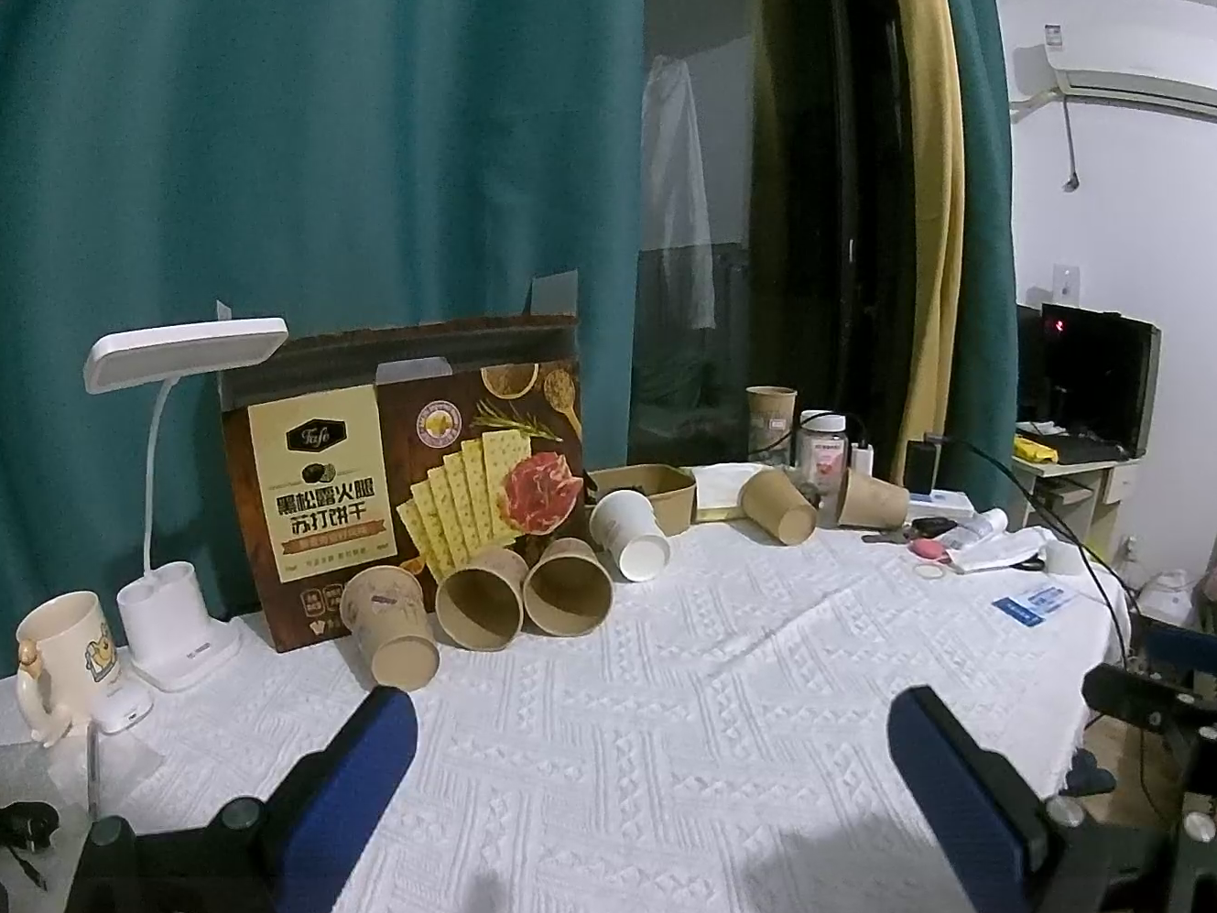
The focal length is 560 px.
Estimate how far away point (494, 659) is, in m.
0.437
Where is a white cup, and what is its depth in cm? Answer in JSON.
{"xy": [623, 520], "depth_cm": 57.1}
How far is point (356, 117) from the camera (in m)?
0.391
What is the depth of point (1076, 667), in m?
0.386
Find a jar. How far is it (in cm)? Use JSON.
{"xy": [821, 429], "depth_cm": 76.6}
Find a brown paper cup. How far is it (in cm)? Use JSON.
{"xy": [567, 591], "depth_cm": 51.0}
